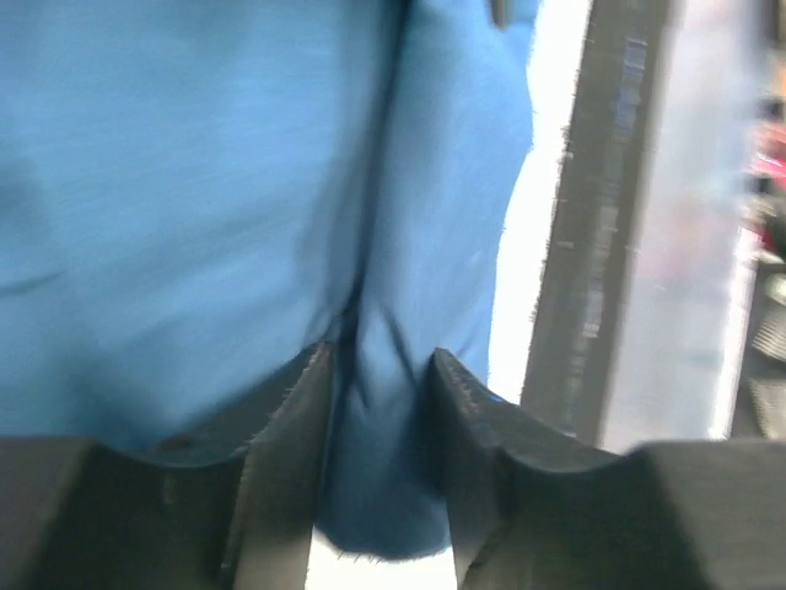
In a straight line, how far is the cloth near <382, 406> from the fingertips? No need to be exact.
~2 centimetres

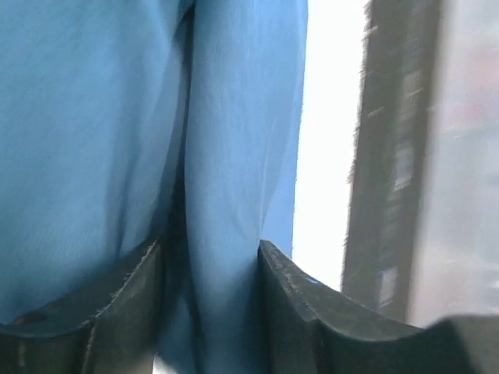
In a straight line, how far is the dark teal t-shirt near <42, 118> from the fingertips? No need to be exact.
~7 centimetres

